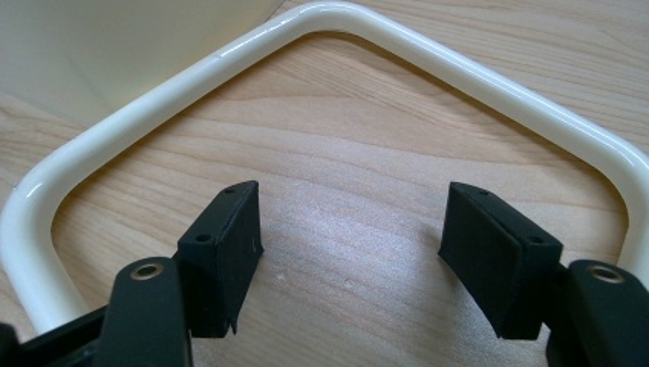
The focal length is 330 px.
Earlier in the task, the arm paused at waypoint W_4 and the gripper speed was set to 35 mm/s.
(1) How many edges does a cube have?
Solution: Twelve edges
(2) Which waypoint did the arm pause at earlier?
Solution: The arm paused at waypoint W_4.
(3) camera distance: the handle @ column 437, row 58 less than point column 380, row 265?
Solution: No.
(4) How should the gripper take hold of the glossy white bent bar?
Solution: Close the jaws across a straight section
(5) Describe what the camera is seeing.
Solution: A glossy white bar with rounded bends lies across a light wood-grain surface. Two black gripper fingers reach in from the bottom of the view, with an open gap between them. Part of a smooth, cream-coloured object shows in the upper left.
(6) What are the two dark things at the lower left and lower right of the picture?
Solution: The gripper's black fingers
